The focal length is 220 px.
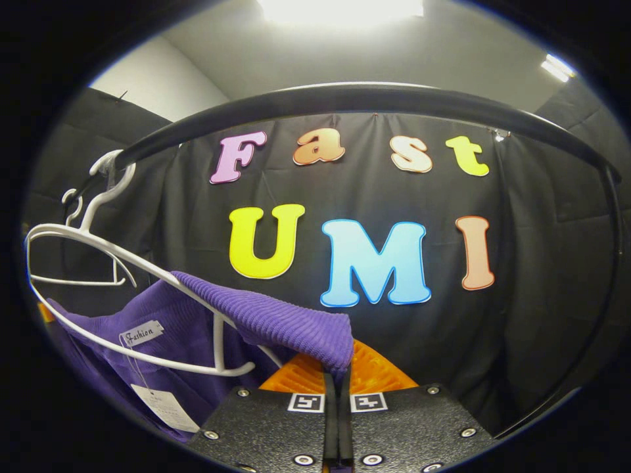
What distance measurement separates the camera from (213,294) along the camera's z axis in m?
0.124

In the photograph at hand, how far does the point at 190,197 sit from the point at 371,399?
114.9 centimetres

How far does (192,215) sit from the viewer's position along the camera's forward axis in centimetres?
88.9

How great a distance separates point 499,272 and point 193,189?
147.2 cm

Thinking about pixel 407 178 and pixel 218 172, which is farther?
pixel 218 172

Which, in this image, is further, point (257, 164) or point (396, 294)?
point (257, 164)

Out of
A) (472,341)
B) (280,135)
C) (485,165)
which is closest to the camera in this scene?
(472,341)

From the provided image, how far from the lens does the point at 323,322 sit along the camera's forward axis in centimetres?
12.7

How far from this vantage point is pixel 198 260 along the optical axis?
78.6 centimetres

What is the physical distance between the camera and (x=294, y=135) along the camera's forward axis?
930 millimetres

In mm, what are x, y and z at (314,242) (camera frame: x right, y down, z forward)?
(-4, 21, 714)

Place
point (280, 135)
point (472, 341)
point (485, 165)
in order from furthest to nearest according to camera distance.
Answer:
1. point (280, 135)
2. point (485, 165)
3. point (472, 341)

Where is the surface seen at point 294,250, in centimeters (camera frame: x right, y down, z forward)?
(-7.2, 5.5, 71.9)

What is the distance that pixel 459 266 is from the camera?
0.600 metres

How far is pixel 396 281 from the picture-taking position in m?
0.618

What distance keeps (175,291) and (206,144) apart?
1271 millimetres

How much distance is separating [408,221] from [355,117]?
0.689 m

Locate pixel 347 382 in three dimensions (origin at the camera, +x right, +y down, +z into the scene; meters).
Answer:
(0.013, 0.078, 0.076)

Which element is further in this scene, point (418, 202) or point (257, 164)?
point (257, 164)

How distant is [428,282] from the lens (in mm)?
604

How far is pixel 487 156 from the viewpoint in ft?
2.292

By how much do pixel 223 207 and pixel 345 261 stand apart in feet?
1.915

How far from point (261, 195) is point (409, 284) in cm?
67.8
